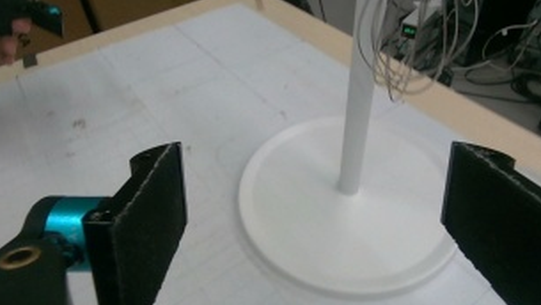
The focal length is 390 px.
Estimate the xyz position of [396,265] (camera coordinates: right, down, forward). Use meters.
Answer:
(0.100, 0.089, 0.303)

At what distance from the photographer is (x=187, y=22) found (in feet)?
2.163

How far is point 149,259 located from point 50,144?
1.443 feet

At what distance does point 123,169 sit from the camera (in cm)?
41.4

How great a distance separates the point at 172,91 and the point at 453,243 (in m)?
0.377

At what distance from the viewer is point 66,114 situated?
0.492 meters

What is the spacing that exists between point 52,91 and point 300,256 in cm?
43.0

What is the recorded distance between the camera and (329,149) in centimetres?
39.3

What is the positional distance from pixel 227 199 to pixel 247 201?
0.084 ft

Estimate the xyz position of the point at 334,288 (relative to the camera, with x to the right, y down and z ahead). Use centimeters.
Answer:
(4.9, 10.4, 29.3)

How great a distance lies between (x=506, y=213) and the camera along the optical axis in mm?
79

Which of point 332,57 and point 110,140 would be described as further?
point 332,57

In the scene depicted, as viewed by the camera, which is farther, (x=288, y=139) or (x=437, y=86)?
(x=437, y=86)

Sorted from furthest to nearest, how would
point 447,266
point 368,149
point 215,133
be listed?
point 215,133 → point 368,149 → point 447,266

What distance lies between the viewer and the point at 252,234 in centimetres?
32.9

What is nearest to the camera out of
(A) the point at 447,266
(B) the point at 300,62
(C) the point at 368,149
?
(A) the point at 447,266

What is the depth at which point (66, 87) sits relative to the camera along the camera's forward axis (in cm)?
53.7

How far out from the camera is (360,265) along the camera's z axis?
12.02 inches

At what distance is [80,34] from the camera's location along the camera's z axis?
6.128ft

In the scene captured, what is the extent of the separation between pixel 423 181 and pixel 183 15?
1.794 ft

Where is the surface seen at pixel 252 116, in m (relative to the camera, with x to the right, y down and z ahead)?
(-0.021, -0.043, 0.463)

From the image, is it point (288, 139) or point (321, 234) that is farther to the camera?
point (288, 139)
